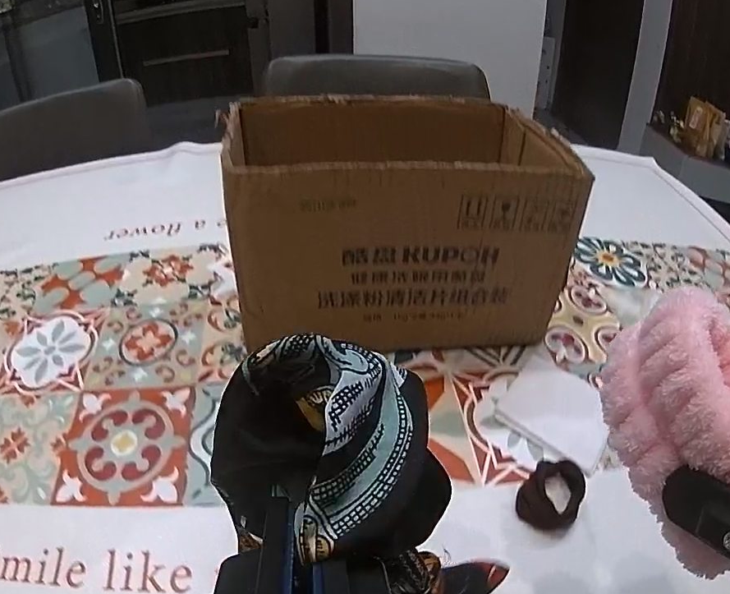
Seen from the camera, the surface at (584,59) lies at a depth of 301.7 cm.
Seen from the camera, the surface at (129,274) lies at a depth of 45.8 cm.
Seen from the camera, the surface at (631,492) lies at a depth of 29.3 cm.
Seen from the camera, the surface at (366,6) lies at a depth of 132.8 cm.
